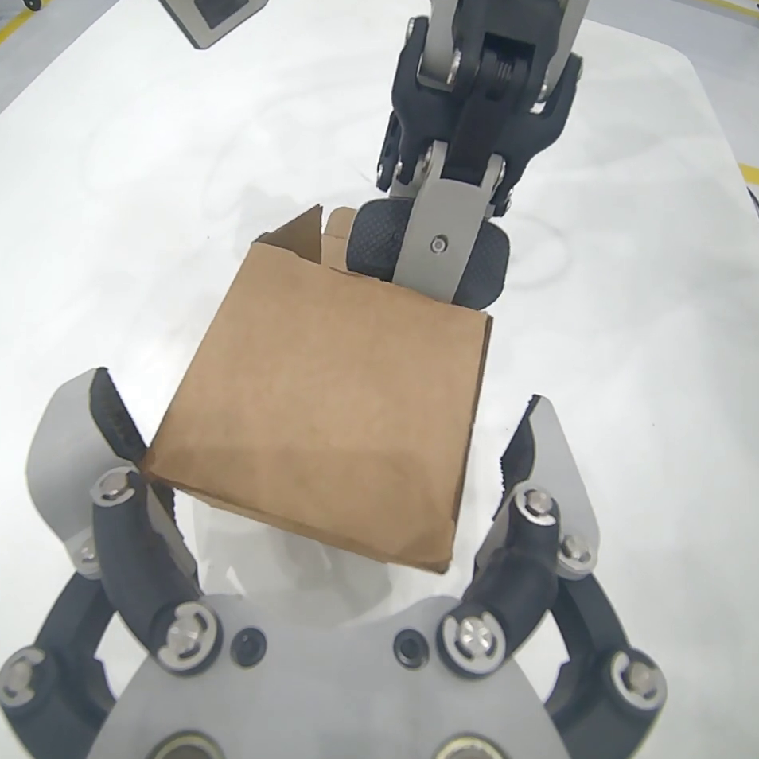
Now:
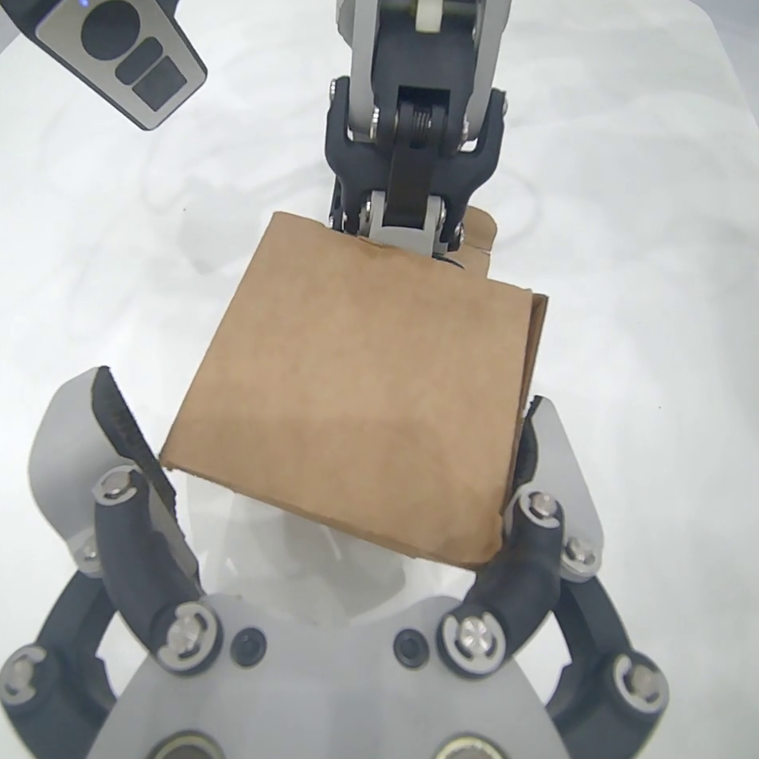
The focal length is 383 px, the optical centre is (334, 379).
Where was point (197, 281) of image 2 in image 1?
[213, 299]
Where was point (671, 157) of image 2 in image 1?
[657, 197]
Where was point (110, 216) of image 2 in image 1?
[130, 235]
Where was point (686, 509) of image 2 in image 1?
[679, 527]
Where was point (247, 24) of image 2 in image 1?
[264, 64]
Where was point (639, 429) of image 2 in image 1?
[631, 449]
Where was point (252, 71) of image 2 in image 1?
[268, 107]
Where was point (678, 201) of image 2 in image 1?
[664, 238]
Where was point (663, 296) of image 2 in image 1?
[652, 325]
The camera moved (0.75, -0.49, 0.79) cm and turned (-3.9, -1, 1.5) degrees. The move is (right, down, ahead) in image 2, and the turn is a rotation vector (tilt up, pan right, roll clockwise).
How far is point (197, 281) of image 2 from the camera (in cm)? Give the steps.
Same point in image 1: (213, 299)
Lens distortion: small
With the camera's turn undone = (213, 299) rotated by (3.9, 1, -1.5) degrees = (216, 275)
Shift in x = 216 - 197 = 19 px
Pixels from centre = 216 - 334 = -118 px
Depth = (focal length * move right - pixels from centre * move ahead) / shift = (383 * 0.75 - (-118) * 0.79) / 19 = (287.25 - (-93.22)) / 19 = 380.47 / 19 = 20.0 cm
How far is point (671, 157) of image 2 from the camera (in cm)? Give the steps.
Same point in image 1: (657, 197)
Lens distortion: too large to triangulate
Estimated depth: about 24.7 cm
